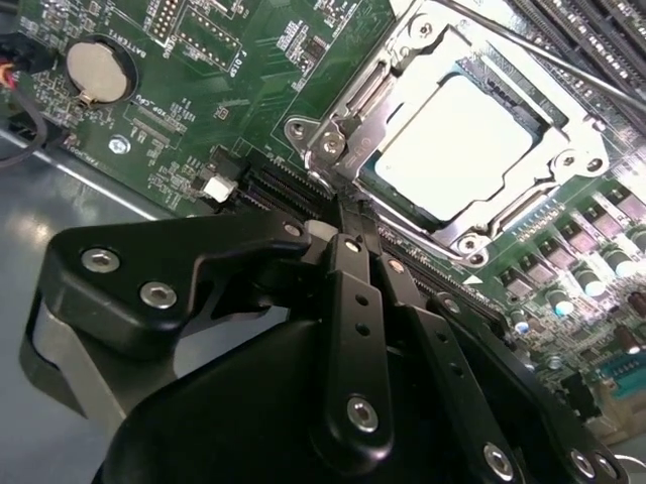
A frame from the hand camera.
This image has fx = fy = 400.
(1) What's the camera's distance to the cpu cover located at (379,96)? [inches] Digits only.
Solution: 5.2
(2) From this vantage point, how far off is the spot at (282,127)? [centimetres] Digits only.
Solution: 14.6
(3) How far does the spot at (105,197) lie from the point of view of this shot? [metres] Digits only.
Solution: 0.159
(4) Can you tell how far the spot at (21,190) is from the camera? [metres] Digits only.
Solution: 0.151
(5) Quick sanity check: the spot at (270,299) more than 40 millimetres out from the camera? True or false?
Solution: True
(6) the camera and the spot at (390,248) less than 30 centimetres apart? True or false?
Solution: True
